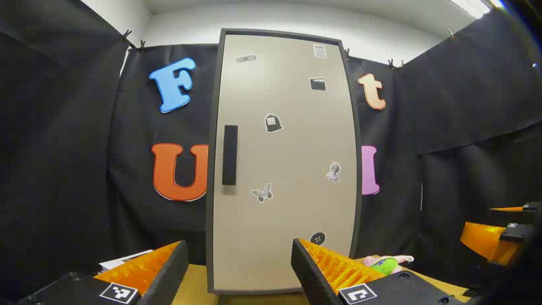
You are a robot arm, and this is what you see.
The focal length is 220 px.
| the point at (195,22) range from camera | 1493 millimeters. |
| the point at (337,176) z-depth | 502 millimeters. |
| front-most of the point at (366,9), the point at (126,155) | The point at (126,155). |
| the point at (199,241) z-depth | 807 millimeters. |
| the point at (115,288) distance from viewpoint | 59 millimeters. |
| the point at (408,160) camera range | 1016 millimeters. |
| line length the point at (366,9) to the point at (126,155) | 2532 millimeters. |
